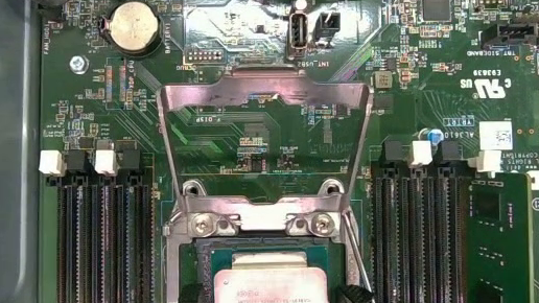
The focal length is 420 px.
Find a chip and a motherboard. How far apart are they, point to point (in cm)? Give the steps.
Chip: at (435, 3), depth ≈ 16.8 cm
Motherboard: at (465, 50), depth ≈ 16.7 cm
Offset in the image plane ≈ 2.3 cm
Depth offset = 16.8 − 16.7 = 0.1 cm
Distance = √(offset in the image plane² + depth offset²) = √(2.3² + 0.1²) = 2.3 cm
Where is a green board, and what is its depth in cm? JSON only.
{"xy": [412, 27], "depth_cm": 16.8}
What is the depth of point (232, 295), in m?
0.15
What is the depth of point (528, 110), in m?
0.17
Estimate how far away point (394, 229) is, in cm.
16.2
